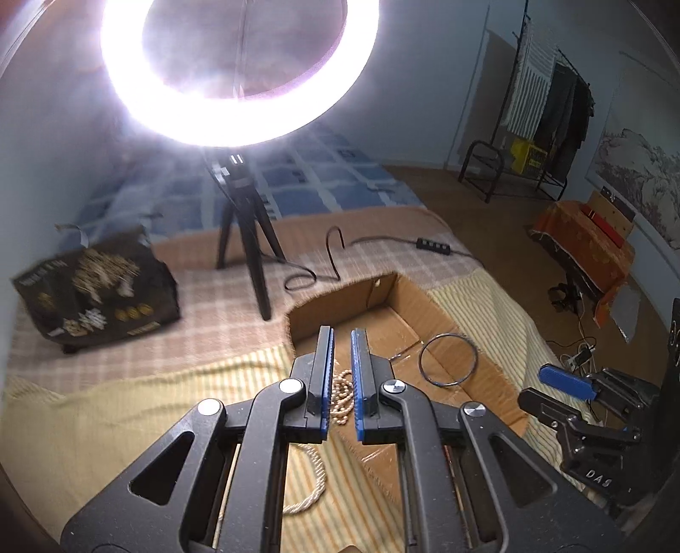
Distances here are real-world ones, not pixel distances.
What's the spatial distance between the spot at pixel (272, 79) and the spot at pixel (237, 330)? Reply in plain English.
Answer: The spot at pixel (272, 79) and the spot at pixel (237, 330) are 287 millimeters apart.
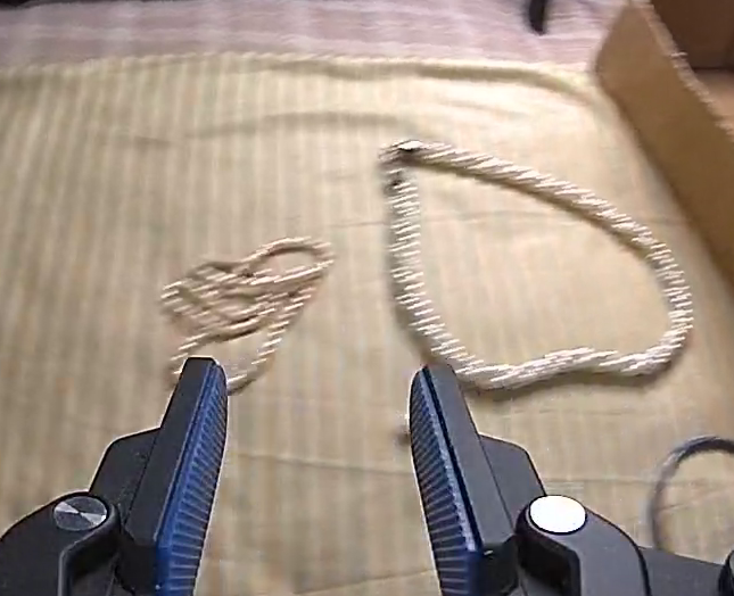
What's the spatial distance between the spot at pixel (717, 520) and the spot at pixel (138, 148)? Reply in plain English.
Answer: The spot at pixel (717, 520) and the spot at pixel (138, 148) are 286 millimeters apart.
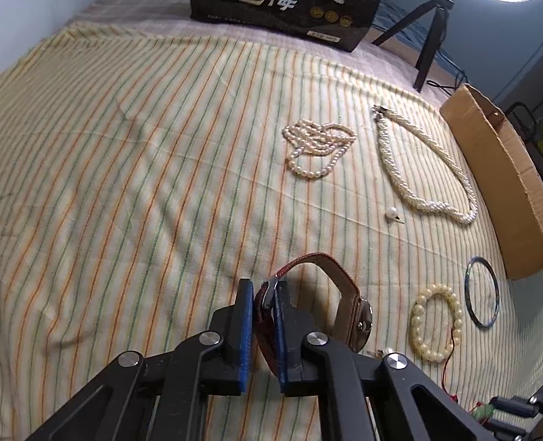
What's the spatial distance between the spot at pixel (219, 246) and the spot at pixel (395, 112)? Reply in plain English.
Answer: The spot at pixel (219, 246) and the spot at pixel (395, 112) are 230 millimeters apart.
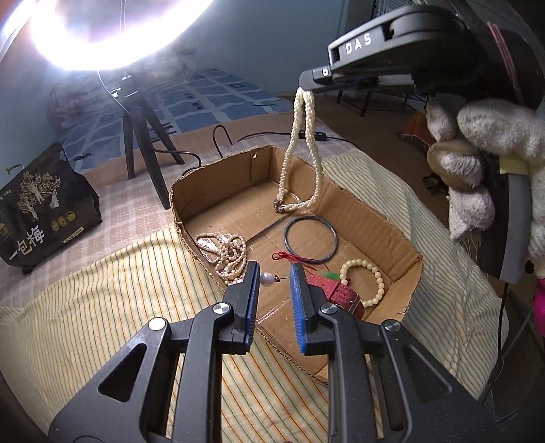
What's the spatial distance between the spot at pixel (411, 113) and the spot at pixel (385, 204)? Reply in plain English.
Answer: The spot at pixel (411, 113) and the spot at pixel (385, 204) are 2682 millimeters apart.
